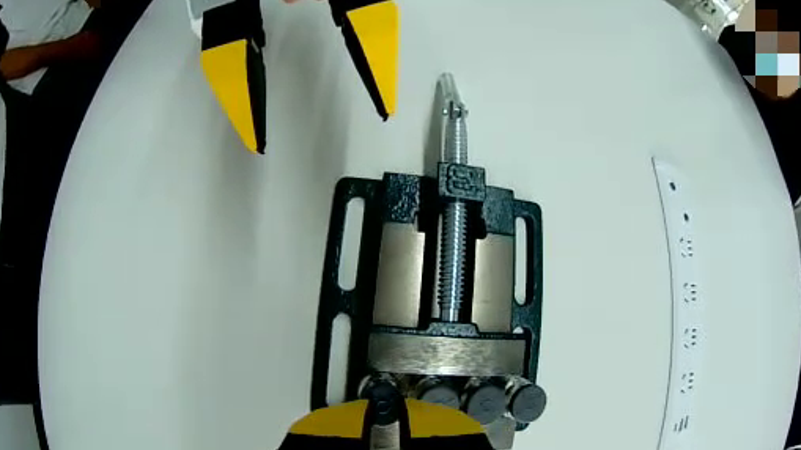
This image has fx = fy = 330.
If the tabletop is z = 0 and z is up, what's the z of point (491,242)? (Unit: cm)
2.4 cm.
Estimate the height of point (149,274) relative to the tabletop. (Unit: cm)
0.0 cm.
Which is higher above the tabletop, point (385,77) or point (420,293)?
Point (385,77).
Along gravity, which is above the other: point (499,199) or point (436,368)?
Point (436,368).
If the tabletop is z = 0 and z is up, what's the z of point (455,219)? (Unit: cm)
3.7 cm.
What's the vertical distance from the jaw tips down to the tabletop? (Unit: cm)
6.4 cm.
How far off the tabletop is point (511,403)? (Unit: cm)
5.9 cm.
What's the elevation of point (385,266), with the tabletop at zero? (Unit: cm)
2.4 cm.
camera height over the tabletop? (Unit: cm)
19.9 cm.
